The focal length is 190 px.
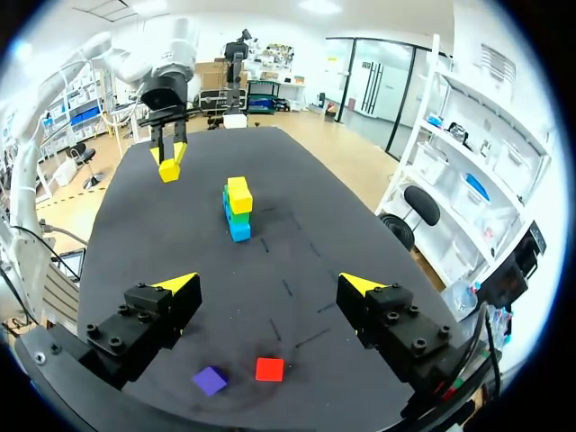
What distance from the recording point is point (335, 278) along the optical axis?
0.299 meters

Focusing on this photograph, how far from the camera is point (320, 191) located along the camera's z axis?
48.6 centimetres

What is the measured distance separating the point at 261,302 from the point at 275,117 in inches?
159.64

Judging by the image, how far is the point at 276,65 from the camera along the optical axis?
3.497m

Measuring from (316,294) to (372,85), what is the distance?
4.354 m

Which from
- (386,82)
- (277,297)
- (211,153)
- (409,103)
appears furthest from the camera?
(386,82)

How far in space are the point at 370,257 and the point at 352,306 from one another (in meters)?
0.302

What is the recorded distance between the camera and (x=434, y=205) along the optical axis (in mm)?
852

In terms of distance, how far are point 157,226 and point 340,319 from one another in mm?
375

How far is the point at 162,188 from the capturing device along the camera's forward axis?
1.371 ft

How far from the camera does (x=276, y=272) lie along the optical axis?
0.299 m

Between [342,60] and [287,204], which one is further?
[342,60]

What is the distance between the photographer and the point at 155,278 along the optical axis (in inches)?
9.93

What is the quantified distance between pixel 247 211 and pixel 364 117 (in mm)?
4268

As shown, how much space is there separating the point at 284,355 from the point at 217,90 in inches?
153.19

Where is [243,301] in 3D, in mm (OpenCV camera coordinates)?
(-48, 135, 254)

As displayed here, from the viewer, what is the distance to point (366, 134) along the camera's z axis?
11.621 feet

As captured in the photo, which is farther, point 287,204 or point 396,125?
point 396,125

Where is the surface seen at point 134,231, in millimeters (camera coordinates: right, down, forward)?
(-291, 44, 310)

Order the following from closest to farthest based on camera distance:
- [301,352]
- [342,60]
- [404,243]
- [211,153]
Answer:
[301,352], [211,153], [404,243], [342,60]

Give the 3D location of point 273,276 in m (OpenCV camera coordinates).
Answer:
(-0.005, 0.106, 0.292)

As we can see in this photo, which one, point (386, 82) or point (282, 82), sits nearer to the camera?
point (386, 82)

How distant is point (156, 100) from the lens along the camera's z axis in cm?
24.3
